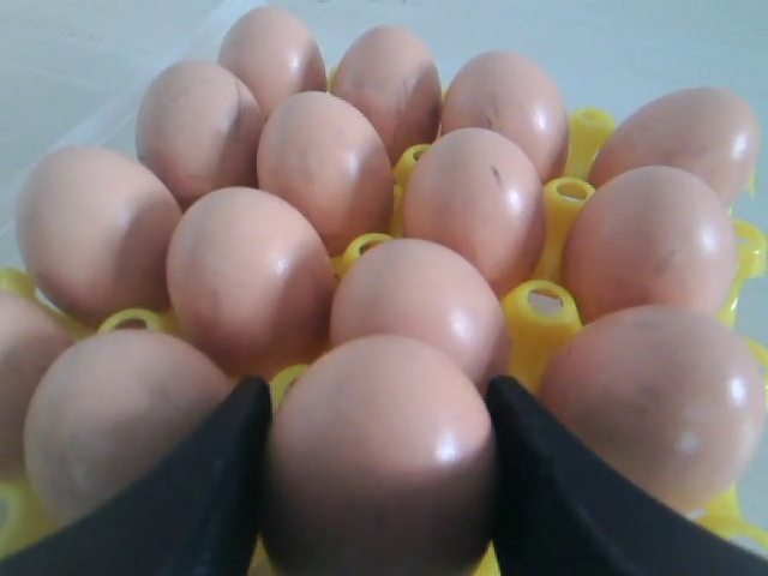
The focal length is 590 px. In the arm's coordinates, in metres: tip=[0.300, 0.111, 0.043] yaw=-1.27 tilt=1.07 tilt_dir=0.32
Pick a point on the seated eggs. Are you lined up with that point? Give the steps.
Seated eggs: at (413, 300)
Spot straight below the gripper: (379, 419)
Error right in the picture ≈ 0.008 m
Error up in the picture ≈ 0.018 m
Picture right, in the arm's axes = (cos(yaw), sin(yaw)) = (cos(-1.27), sin(-1.27)) = (0.296, -0.955)
Picture up, in the arm's axes = (-sin(yaw), cos(yaw)) = (0.955, 0.296)
Move = error right × picture right + error up × picture up = 0.008 × (0.296, -0.955) + 0.018 × (0.955, 0.296) = (0.020, -0.002) m
Target = tip + move = (0.300, 0.111) + (0.020, -0.002) = (0.320, 0.109) m
Length of the move = √(0.020² + (-0.002)²) = 0.02010 m
Lined up (within 0.02 m)? 0.02010 ≥ 0.02, so no
